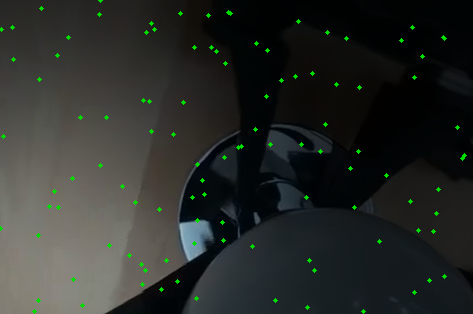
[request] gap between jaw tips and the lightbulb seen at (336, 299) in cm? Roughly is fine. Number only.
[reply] 5
